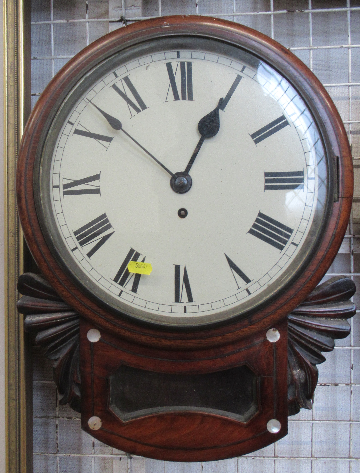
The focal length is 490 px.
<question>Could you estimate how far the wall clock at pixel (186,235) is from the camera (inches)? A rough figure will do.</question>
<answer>Seen from the camera, the wall clock at pixel (186,235) lies at a depth of 22 inches.</answer>
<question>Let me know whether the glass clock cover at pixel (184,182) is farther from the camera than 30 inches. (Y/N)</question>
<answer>N</answer>
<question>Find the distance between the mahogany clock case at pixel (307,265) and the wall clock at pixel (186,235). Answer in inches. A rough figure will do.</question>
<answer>The mahogany clock case at pixel (307,265) and the wall clock at pixel (186,235) are 6 inches apart.</answer>
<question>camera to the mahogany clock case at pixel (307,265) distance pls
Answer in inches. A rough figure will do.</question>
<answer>The depth of the mahogany clock case at pixel (307,265) is 22 inches.</answer>
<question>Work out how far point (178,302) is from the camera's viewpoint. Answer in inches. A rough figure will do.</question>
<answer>From where the picture was taken, point (178,302) is about 22 inches away.</answer>
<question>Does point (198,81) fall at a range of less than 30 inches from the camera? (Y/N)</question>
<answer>Y</answer>
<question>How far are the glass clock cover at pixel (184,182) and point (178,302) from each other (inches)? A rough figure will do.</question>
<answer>The glass clock cover at pixel (184,182) and point (178,302) sit about 5 inches from each other.</answer>
